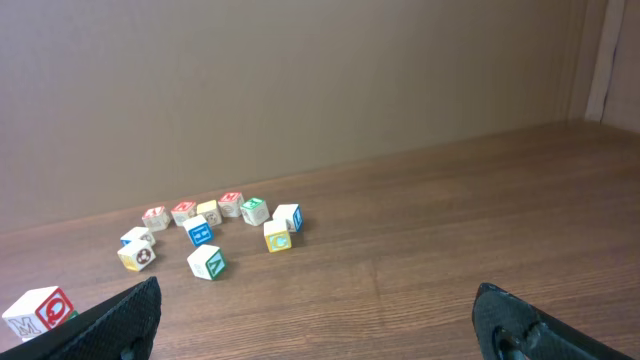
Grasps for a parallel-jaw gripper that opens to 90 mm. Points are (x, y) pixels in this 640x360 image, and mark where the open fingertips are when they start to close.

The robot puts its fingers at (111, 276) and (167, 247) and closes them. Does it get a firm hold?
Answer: Yes

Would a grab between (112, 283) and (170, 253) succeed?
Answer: No

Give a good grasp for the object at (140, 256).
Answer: [[126, 274], [165, 235]]

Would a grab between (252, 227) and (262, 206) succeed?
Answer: Yes

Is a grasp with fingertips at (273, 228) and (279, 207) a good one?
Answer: No

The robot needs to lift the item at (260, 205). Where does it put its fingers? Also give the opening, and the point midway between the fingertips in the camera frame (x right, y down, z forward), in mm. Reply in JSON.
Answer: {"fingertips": [[232, 224], [279, 208]], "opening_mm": 76, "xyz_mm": [-94, 58, 504]}

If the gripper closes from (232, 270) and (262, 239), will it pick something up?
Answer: No

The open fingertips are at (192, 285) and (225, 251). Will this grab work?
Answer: Yes

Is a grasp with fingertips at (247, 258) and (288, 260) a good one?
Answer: No

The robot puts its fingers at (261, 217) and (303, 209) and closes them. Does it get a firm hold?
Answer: No

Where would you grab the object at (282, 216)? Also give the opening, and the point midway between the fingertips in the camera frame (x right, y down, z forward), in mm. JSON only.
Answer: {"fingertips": [[257, 232], [309, 234]], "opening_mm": 81, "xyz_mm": [-48, 75, 448]}

